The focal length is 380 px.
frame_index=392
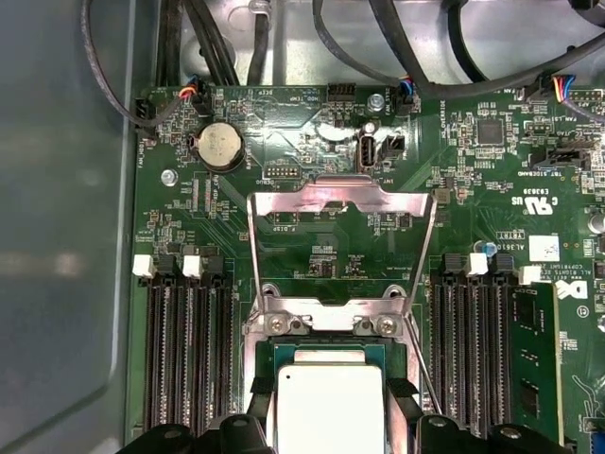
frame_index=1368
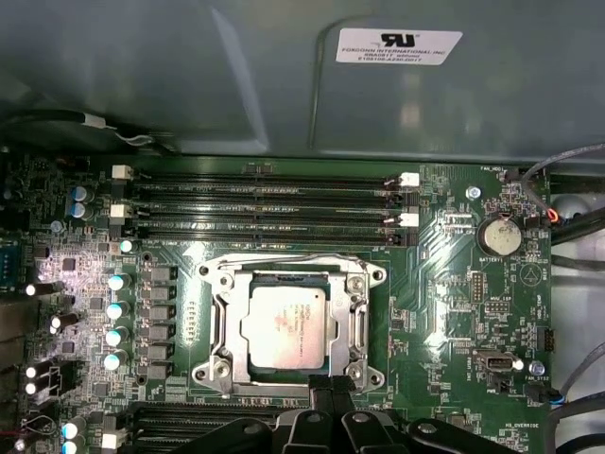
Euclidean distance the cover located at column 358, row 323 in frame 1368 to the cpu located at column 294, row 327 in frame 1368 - 3.4 centimeters
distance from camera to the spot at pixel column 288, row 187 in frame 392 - 17.1 centimeters
